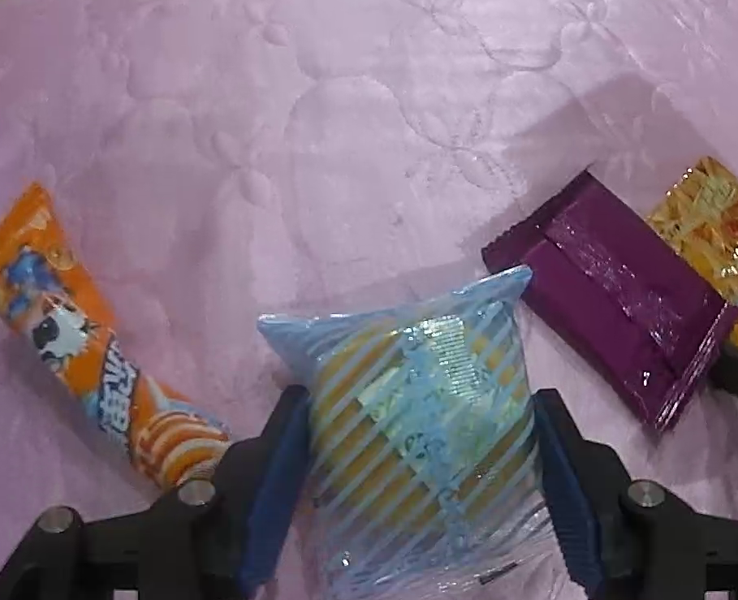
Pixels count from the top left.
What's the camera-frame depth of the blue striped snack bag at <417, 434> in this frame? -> Roughly 3.9 in
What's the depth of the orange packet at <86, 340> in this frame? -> Roughly 4.1 in
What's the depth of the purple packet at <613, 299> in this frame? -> Roughly 5.1 in
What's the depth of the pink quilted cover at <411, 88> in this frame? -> Roughly 6.5 in
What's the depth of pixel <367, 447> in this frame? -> Roughly 4.0 in
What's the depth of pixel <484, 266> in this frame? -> Roughly 5.7 in
